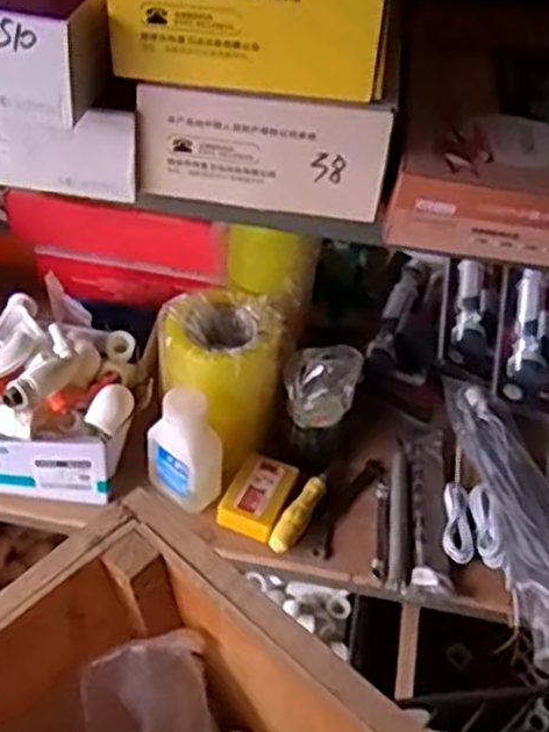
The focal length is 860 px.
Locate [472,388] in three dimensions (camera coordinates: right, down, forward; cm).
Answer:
(26.2, 2.9, 116.2)

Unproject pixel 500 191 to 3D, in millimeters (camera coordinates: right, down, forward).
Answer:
(147, -114, 563)

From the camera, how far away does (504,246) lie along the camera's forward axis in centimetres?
58.8

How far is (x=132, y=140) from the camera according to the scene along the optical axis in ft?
1.907

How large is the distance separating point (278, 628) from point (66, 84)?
346 mm

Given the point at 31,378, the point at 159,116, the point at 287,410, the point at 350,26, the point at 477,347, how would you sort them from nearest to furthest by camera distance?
1. the point at 350,26
2. the point at 159,116
3. the point at 31,378
4. the point at 287,410
5. the point at 477,347

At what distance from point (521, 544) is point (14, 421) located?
0.580m

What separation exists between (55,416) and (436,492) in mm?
461

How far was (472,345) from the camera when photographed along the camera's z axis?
3.969 feet

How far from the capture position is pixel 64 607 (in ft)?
1.460

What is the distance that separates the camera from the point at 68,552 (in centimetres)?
44.1

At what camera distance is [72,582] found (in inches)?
17.36

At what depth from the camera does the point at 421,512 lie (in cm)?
102.7

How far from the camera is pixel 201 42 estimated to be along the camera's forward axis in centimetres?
53.5

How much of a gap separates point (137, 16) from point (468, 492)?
28.31 inches

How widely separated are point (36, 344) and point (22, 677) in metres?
0.596

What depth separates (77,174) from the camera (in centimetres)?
59.6

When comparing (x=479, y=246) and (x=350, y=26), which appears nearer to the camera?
(x=350, y=26)

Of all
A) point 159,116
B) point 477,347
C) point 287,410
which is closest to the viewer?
point 159,116

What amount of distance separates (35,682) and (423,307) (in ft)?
2.999

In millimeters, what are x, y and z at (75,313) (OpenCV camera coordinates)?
(-255, -68, 1082)

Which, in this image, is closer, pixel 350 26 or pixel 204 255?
pixel 350 26

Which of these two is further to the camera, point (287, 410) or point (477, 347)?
point (477, 347)
